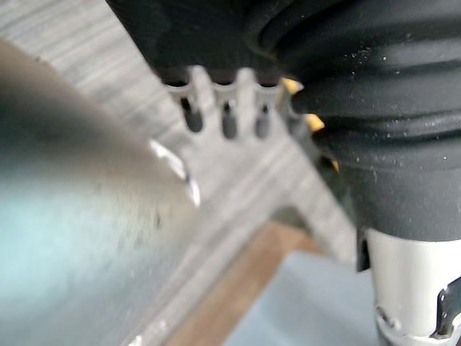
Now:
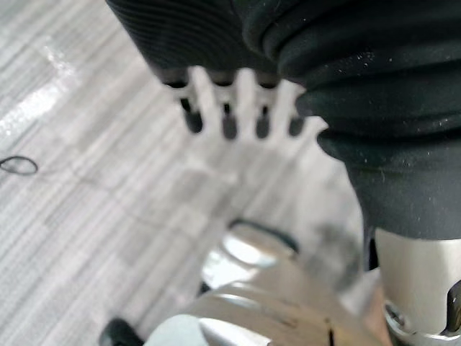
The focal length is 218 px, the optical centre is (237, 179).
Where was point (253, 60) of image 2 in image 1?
on the gripper
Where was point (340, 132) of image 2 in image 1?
on the gripper
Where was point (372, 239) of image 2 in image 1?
on the gripper
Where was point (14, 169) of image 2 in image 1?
out of view
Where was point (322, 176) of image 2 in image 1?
hidden
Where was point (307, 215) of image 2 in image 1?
[213, 155]
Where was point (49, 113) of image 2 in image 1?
out of view
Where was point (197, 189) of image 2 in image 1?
[106, 102]
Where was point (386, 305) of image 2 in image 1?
on the gripper
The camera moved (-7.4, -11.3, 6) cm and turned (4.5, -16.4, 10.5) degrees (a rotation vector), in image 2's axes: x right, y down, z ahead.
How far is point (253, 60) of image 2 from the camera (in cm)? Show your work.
In image 1: it moves with the camera, so can't triangulate
Estimated depth: about 8.3 cm
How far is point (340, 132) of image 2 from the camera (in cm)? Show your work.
In image 1: it moves with the camera, so can't triangulate
Estimated depth: about 6.3 cm
